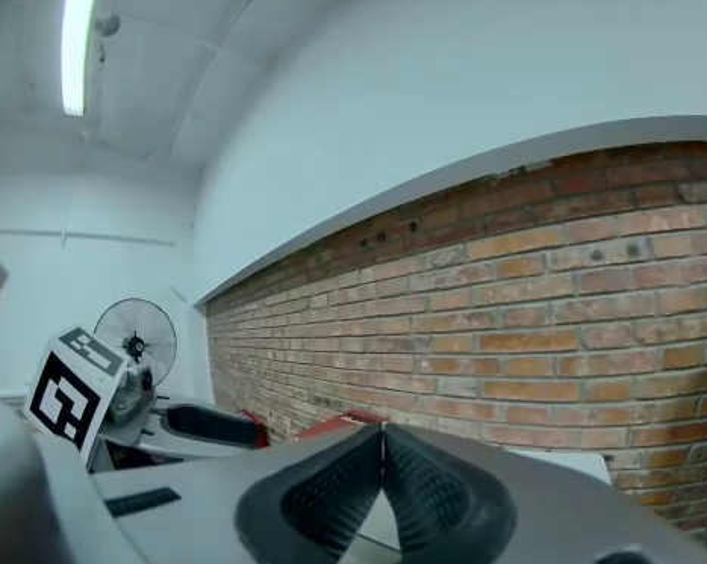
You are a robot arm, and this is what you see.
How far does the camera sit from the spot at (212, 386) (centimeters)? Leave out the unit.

205.2

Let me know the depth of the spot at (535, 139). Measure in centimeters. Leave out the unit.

31.6

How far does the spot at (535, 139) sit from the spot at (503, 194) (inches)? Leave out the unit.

6.3

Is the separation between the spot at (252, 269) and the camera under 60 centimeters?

no

